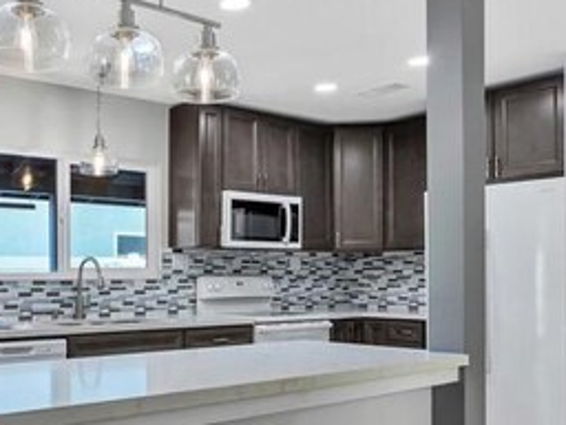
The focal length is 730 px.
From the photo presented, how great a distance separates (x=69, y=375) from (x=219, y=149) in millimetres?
3343

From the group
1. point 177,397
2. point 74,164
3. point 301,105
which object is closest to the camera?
point 177,397

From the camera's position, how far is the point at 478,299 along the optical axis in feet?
9.04

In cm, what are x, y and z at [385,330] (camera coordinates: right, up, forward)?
(75, -91, 568)

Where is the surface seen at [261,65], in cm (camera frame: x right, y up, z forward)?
(-15, 85, 442)

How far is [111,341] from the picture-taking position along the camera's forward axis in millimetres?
4046

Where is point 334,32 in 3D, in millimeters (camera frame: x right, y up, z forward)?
(235, 901, 3901)

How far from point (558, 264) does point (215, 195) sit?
213cm

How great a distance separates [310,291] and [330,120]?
4.59 feet

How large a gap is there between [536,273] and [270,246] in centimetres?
175

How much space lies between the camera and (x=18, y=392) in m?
1.64

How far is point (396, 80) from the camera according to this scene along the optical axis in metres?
4.92

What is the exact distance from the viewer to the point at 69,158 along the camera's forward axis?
14.9 feet

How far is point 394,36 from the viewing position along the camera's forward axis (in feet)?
13.3

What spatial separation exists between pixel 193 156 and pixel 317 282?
5.93ft

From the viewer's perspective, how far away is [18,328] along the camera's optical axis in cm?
378

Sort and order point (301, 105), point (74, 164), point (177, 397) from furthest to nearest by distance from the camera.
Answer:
point (301, 105), point (74, 164), point (177, 397)

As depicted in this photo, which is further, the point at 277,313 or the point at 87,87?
the point at 277,313

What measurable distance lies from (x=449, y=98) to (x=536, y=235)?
2.11 m

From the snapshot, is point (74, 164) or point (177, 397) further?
point (74, 164)

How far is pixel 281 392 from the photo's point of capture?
2.03 m

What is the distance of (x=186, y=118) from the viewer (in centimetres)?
512

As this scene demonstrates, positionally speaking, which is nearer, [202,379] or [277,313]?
[202,379]
